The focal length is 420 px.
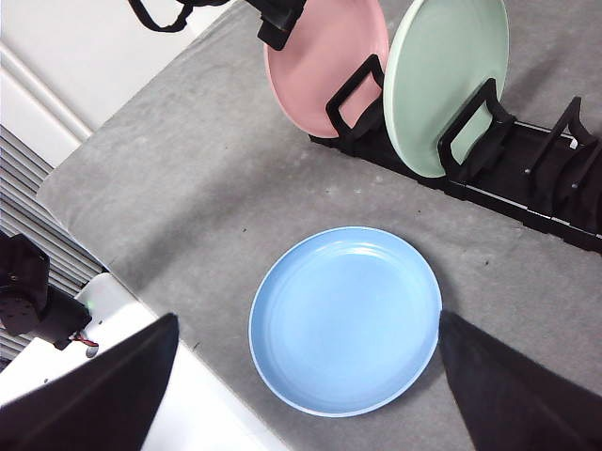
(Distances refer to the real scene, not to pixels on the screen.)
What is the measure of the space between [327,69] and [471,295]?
0.340 metres

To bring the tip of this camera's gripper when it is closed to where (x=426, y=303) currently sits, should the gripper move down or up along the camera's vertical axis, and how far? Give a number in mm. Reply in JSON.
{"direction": "down", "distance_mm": 48}

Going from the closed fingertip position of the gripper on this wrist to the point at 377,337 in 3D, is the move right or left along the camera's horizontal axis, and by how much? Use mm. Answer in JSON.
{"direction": "right", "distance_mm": 66}

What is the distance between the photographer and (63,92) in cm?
140.3

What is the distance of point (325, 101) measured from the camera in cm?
56.5

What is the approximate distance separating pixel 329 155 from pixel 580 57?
0.336 metres

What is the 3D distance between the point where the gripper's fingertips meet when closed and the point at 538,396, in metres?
0.061

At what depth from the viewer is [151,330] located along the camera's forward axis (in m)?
0.108

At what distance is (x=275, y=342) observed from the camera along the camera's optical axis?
44.5 cm

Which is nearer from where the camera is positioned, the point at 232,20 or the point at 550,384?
the point at 550,384

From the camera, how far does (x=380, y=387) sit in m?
0.383

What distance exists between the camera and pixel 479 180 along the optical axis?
1.544 ft

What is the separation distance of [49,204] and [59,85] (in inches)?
32.53

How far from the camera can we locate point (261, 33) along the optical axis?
17.53 inches

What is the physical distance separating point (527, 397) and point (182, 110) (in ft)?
2.620

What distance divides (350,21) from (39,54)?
1.193m

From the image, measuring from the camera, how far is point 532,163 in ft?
1.248

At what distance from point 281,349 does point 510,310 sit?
0.225 meters

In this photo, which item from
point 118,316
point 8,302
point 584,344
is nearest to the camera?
point 584,344

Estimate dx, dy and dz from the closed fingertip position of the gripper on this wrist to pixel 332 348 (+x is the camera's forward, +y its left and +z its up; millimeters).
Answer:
(301, -23, -95)

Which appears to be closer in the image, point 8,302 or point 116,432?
point 116,432

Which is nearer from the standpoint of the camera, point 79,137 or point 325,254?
point 325,254

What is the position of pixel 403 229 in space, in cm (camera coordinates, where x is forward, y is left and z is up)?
(48.2, -10.8, -0.6)

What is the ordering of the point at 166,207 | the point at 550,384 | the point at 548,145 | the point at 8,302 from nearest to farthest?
the point at 550,384, the point at 548,145, the point at 8,302, the point at 166,207

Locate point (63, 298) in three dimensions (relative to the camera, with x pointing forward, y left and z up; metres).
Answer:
(0.545, 0.313, -0.095)

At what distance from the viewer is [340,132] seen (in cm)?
56.1

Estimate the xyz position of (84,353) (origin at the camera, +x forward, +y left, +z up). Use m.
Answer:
(0.541, 0.284, -0.165)
